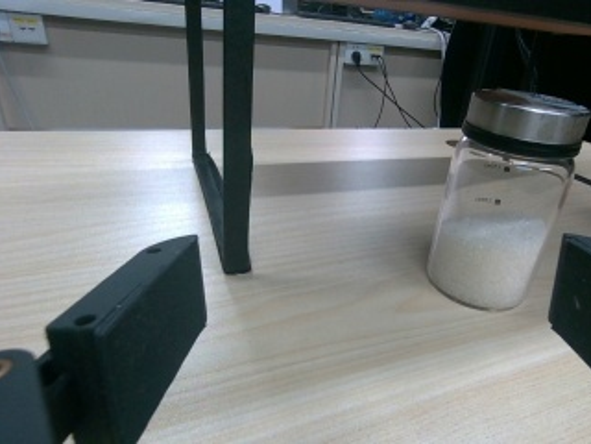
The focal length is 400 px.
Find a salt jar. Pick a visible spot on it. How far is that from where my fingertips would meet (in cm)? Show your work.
Where the fingertips would meet: at (377, 249), depth ≈ 11.4 cm
Salt jar: at (523, 126), depth ≈ 19.2 cm
Forward = object depth - fingertip depth = 19.2 - 11.4 = 7.8 cm
Right of the fingertips ≈ 7.7 cm
Down from the fingertips ≈ -5.4 cm
Straight-line distance = √(forward² + right² + down²) = √(7.8² + 7.7² + (-5.4)²) = 12.2 cm
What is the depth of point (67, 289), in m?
0.223
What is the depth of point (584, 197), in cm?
47.7
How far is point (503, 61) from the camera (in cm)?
143.2
